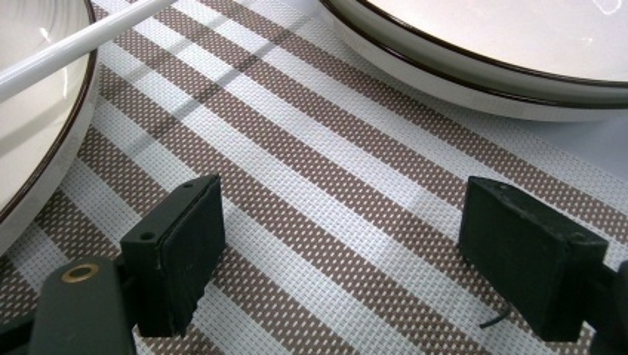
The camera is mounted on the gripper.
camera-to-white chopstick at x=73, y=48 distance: 9.1 centimeters
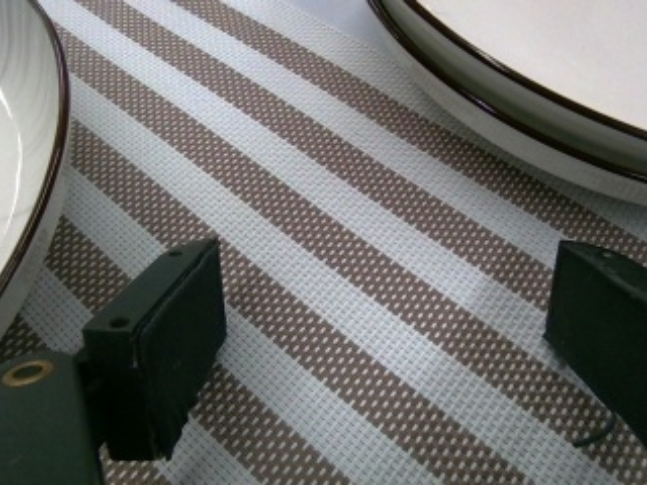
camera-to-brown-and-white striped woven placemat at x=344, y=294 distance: 10.5 centimeters
